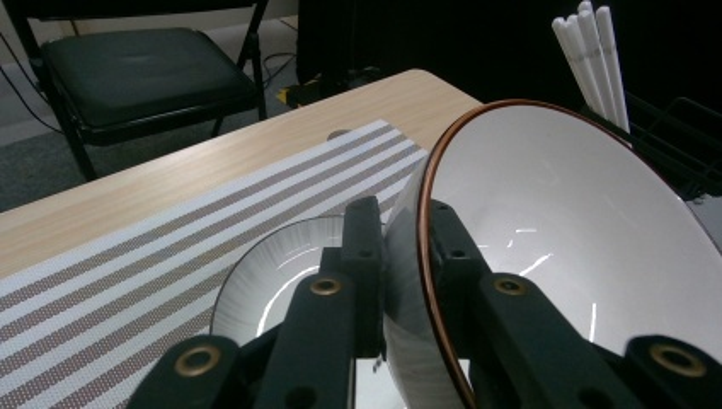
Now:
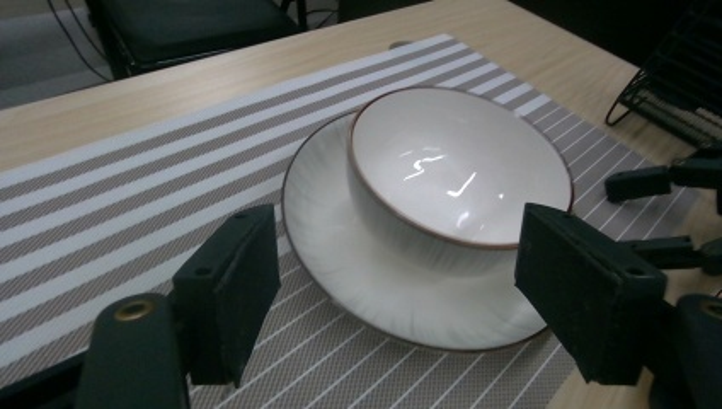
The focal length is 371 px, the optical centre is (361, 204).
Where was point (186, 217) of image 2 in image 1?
[126, 341]
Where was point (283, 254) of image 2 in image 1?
hidden
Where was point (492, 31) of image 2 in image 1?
[425, 114]
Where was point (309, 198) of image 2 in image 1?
[243, 317]
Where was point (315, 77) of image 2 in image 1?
[257, 175]
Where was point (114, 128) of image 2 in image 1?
[57, 246]
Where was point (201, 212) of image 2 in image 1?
[141, 334]
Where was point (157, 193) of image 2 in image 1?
[98, 317]
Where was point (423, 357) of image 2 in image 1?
out of view
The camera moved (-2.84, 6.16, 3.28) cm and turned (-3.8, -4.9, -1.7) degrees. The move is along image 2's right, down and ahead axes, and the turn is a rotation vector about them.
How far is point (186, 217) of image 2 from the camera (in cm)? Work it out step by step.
Match in image 1: (126, 341)
Lens distortion: small
Corrected for the turn = (126, 341) rotated by (3.8, 4.9, 1.7) degrees = (169, 302)
Disparity in y = 302 - 217 = 85 px
Pixels from centre = 302 - 204 = 98 px
Depth = (focal length * move down - pixels from centre * move ahead) / disparity = (371 * 6.16 - 98 * 3.28) / 85 = (2285.36 - 321.44) / 85 = 1963.92 / 85 = 23.1 cm
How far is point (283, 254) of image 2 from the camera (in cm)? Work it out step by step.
Match in image 1: hidden, so can't triangulate
Estimated depth ≈ 22.2 cm
